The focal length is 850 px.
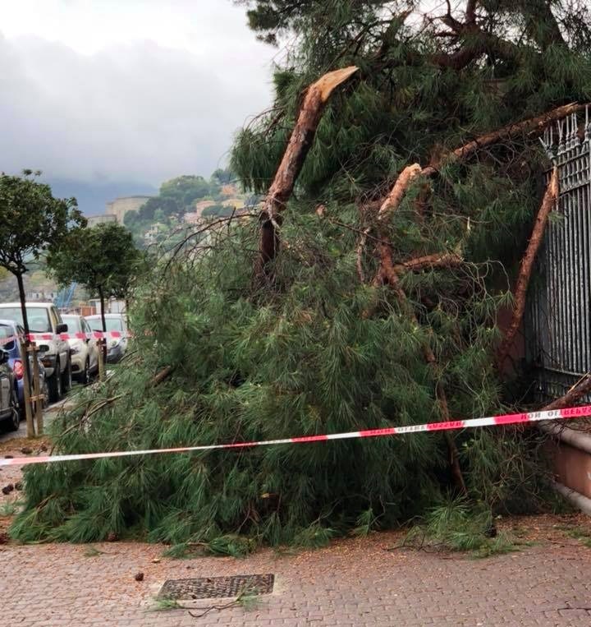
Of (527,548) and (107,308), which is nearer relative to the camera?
(527,548)

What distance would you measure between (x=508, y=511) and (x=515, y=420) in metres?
1.28

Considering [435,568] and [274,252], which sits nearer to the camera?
[435,568]

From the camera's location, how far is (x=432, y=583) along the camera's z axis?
5.07 m

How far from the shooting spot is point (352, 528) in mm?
6180

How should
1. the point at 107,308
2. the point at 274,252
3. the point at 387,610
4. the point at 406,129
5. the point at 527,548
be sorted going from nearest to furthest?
the point at 387,610 < the point at 527,548 < the point at 274,252 < the point at 406,129 < the point at 107,308

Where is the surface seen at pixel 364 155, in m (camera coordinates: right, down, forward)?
(0.68, -1.56, 8.45)

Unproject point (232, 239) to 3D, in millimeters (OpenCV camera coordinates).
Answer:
(-526, -619, 7145)

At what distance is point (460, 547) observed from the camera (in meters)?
5.67

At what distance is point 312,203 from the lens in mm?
8008

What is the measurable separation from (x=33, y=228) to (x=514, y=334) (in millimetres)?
9675

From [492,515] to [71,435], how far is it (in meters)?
3.39

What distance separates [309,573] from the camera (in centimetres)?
540

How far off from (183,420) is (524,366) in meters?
3.49

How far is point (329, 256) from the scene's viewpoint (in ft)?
20.8

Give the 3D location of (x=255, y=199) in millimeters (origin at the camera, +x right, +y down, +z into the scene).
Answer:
(-354, -1014, 7574)

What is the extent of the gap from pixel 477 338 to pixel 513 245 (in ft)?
5.23

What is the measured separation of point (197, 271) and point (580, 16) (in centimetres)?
502

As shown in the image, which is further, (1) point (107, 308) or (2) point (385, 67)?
(1) point (107, 308)

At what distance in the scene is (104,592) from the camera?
17.2ft

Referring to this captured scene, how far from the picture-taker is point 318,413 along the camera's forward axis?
5633mm

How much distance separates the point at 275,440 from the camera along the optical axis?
582 centimetres

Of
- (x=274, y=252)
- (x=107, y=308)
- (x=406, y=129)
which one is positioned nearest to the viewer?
(x=274, y=252)
